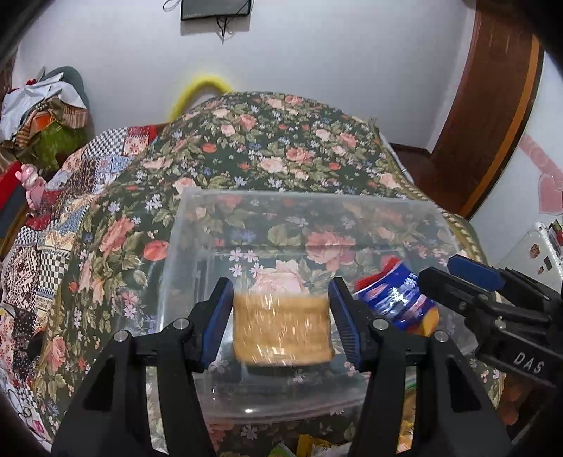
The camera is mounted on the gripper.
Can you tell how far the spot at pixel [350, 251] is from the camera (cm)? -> 23.5 centimetres
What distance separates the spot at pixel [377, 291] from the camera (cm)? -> 16.2 centimetres
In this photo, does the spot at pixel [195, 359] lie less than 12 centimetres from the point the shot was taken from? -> yes
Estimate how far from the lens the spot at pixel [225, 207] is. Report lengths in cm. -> 16.6 centimetres
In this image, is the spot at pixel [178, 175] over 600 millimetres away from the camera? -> no
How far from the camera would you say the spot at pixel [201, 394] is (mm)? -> 129 millimetres
